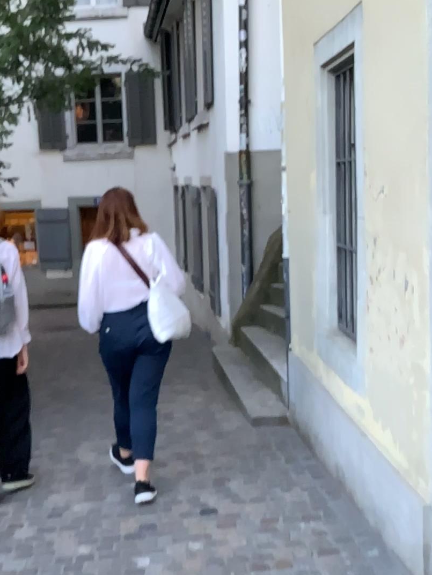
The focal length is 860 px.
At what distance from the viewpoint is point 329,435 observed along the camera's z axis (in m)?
4.82

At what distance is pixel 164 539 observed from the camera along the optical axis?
3962 mm

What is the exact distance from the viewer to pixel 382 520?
3764mm

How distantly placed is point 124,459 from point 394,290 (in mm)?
2037

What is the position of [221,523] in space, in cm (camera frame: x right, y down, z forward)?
(2, 114, 413)

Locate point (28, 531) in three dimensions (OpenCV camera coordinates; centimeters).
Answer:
(-93, 121, 419)

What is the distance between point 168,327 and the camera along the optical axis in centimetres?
453

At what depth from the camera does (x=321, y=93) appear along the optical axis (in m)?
4.80

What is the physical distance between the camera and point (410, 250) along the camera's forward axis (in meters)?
3.25

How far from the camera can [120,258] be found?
453cm

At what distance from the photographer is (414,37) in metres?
2.93

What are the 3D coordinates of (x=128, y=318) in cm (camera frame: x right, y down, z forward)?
(-46, 17, 453)

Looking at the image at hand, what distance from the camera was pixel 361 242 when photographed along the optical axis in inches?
157
